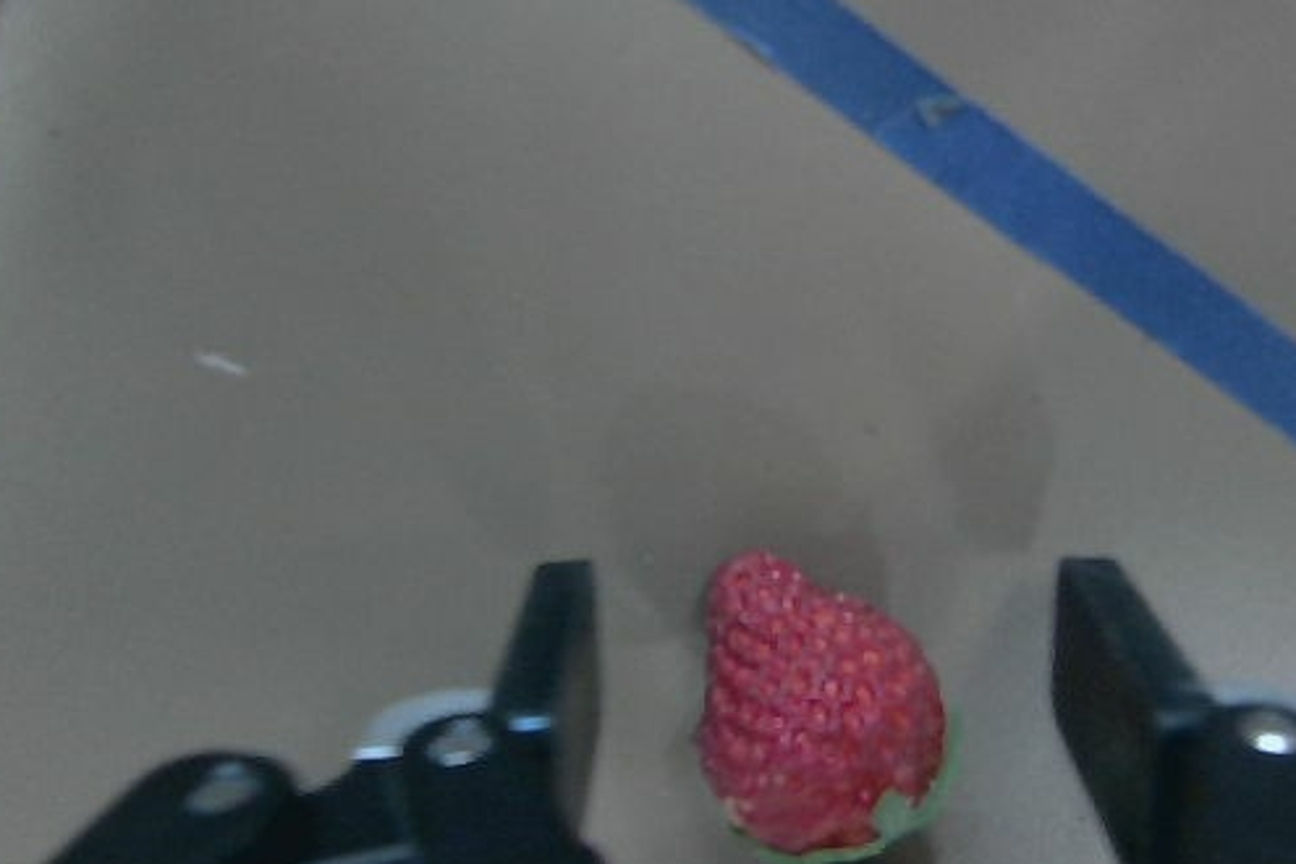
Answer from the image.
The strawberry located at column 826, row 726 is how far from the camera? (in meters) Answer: Roughly 0.139 m from the viewpoint.
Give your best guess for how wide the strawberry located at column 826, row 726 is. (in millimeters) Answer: Around 29 mm, I'd say.
